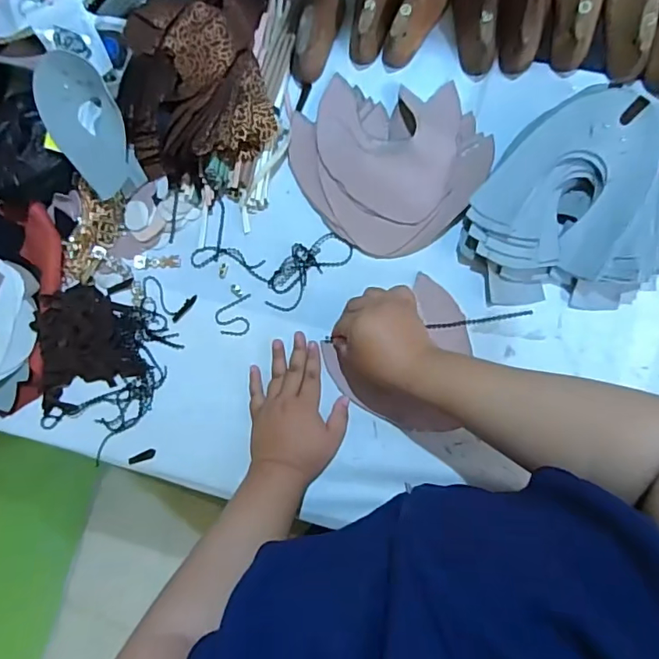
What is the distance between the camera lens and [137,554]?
4.617 feet

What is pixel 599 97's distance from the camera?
0.556 m

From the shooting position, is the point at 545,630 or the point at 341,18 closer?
the point at 545,630

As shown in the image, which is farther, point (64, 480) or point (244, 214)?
point (64, 480)

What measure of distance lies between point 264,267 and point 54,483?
41.05 inches

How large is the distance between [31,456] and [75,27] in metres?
0.998

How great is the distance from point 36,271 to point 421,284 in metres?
0.487

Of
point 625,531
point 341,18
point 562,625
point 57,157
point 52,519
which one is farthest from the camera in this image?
point 52,519

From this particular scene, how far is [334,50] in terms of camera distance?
0.657 meters

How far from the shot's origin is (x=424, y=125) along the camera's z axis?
24.85 inches

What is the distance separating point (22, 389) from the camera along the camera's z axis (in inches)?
23.99

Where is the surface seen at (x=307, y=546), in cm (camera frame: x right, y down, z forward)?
(-1.9, 17.6, 39.6)

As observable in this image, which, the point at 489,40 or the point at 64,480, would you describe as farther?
the point at 64,480

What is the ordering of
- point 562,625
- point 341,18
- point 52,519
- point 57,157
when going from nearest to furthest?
point 562,625, point 57,157, point 341,18, point 52,519

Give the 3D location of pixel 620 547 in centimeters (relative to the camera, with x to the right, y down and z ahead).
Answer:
(14.8, 11.4, 27.0)

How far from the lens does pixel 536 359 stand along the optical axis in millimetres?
597

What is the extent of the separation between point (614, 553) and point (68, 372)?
23.30 inches

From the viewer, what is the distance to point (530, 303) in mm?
604

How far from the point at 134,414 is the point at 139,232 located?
23.1cm

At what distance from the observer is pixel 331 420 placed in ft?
1.909

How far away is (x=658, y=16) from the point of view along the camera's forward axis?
1.986 feet

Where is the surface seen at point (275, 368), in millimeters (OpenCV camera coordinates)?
(-67, 49, 598)

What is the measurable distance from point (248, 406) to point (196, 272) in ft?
0.603
